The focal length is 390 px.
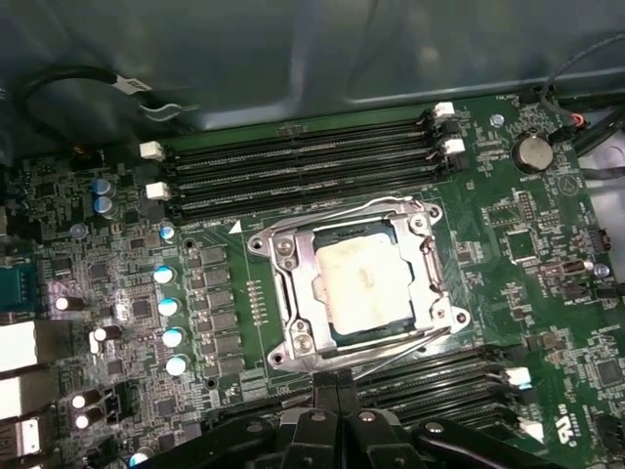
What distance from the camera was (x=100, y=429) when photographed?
0.552 feet

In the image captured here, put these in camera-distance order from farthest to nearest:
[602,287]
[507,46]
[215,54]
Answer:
[602,287] > [507,46] > [215,54]

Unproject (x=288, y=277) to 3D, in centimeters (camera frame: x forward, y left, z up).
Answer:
(18.5, 1.0, -1.9)

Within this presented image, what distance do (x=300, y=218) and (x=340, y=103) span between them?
0.065 m

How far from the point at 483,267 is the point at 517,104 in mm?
101

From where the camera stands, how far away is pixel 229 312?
179 mm

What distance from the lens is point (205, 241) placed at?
18.9cm

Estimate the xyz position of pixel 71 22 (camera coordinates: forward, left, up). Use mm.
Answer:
(122, 76, 69)

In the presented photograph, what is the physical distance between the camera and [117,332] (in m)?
0.175

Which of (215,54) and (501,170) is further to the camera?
(501,170)

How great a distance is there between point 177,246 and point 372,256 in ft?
0.311

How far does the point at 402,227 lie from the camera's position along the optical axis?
0.643ft

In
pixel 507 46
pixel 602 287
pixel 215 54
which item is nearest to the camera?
pixel 215 54

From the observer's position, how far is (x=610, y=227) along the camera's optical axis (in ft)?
0.767

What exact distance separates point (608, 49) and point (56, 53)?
258 millimetres

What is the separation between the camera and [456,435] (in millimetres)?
102

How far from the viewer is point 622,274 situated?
229mm

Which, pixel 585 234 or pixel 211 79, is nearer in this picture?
pixel 211 79

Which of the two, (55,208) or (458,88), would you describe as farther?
(458,88)

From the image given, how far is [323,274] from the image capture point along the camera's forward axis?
0.607 feet

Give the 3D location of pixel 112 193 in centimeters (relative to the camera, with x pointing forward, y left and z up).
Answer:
(18.5, 9.5, 2.1)

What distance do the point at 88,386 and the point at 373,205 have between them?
6.24 inches

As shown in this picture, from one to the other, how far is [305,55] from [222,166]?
0.219ft
